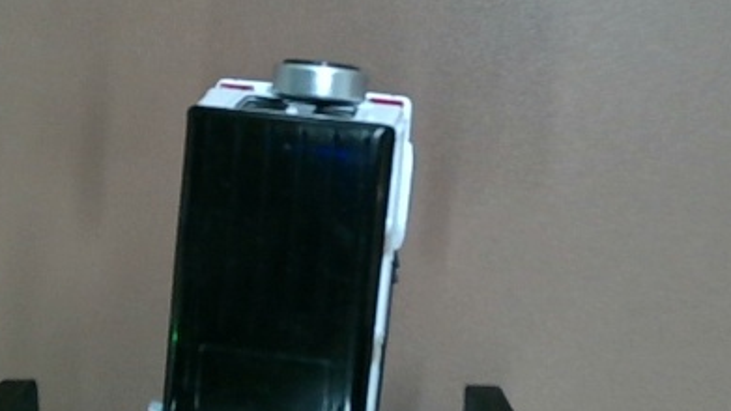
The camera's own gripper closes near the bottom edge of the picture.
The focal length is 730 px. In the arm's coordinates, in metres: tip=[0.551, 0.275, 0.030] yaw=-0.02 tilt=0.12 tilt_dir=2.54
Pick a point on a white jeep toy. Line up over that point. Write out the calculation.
White jeep toy: at (277, 322)
Going straight down, the gripper lands at: (257, 400)
Offset right in the picture ≈ 0.008 m
Offset up in the picture ≈ 0.027 m
Picture right, in the arm's axes = (cos(yaw), sin(yaw)) = (cos(-0.02), sin(-0.02)) = (1.000, -0.020)
Picture up, in the arm's axes = (-sin(yaw), cos(yaw)) = (0.020, 1.000)
Move = offset right × picture right + offset up × picture up = 0.008 × (1.000, -0.020) + 0.027 × (0.020, 1.000) = (0.009, 0.027) m
Target = tip + move = (0.551, 0.275) + (0.009, 0.027) = (0.560, 0.302) m
Distance to move = √(0.009² + 0.027²) = 0.028 m
Lined up to begin with (within 0.02 m)? 0.028 ≥ 0.02, so no
